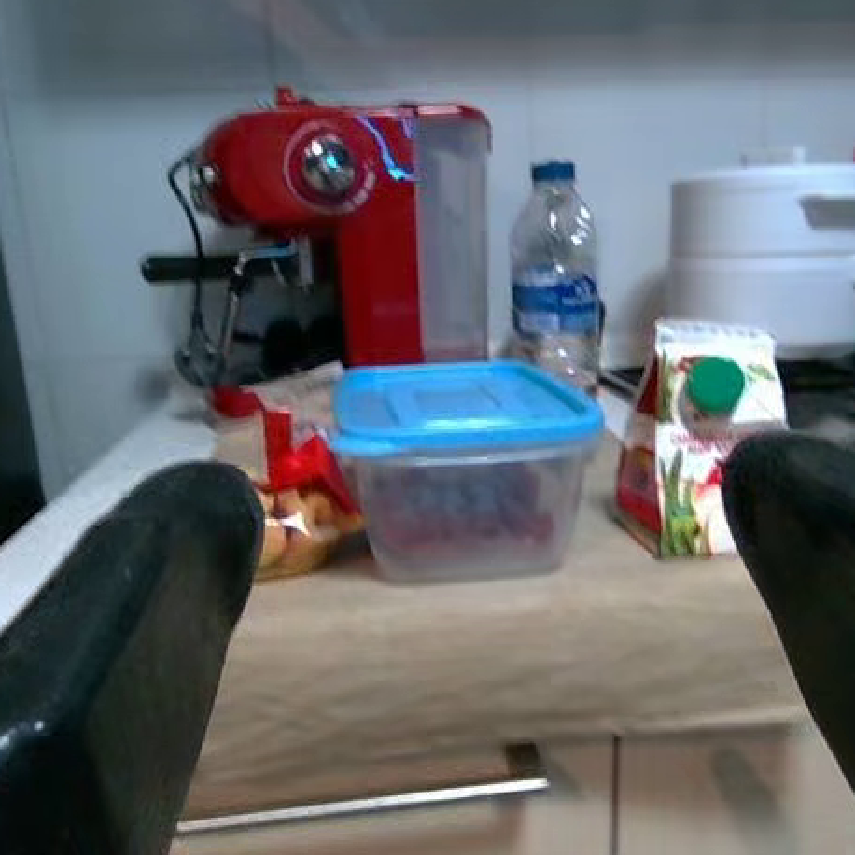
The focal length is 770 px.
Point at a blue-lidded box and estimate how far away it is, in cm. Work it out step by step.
Position in the image: (465, 465)
Endpoints: (351, 478), (586, 463)
Size in pixels = √((586 − 351)² + (478 − 463)²) = 235 px
Actual size ≈ 10.5 cm
Depth = focal length × actual size ÷ size in pixels = 770 × 10.5 ÷ 235 = 34.4 cm
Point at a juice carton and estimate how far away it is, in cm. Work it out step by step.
Position in the image: (693, 435)
Endpoints: (669, 557), (735, 325)
Size in pixels = √((735 − 669)² + (557 − 325)²) = 241 px
Actual size ≈ 12.3 cm
Depth = focal length × actual size ÷ size in pixels = 770 × 12.3 ÷ 241 = 39.3 cm
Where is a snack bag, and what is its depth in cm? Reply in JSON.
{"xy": [288, 501], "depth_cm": 37.6}
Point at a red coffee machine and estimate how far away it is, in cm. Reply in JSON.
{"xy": [344, 230], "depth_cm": 64.1}
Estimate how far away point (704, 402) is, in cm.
37.4
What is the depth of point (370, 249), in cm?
64.4
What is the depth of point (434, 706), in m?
0.34
